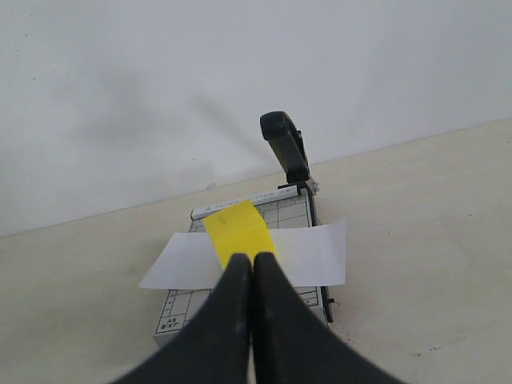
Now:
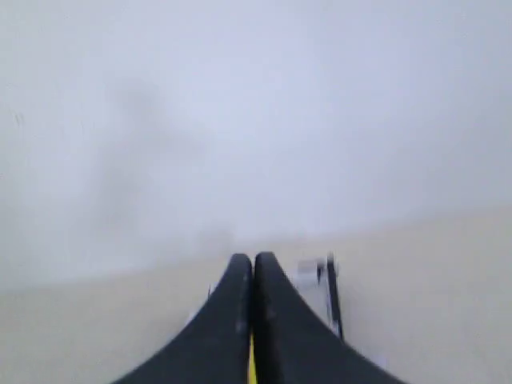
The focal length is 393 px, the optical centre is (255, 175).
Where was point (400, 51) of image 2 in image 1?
out of view
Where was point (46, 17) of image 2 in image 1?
out of view
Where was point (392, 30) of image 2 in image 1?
out of view
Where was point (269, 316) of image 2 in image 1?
on the gripper
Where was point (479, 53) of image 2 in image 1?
out of view
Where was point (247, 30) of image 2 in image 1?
out of view
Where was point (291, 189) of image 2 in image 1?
hidden
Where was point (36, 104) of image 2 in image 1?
out of view
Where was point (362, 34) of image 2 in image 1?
out of view
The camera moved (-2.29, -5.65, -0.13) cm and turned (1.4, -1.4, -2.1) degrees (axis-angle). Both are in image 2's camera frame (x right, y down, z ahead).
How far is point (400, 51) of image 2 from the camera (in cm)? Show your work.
In image 1: out of view, so can't triangulate
Depth: about 48.1 cm
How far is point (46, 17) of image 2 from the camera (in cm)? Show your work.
In image 1: out of view, so can't triangulate
Depth: about 45.9 cm
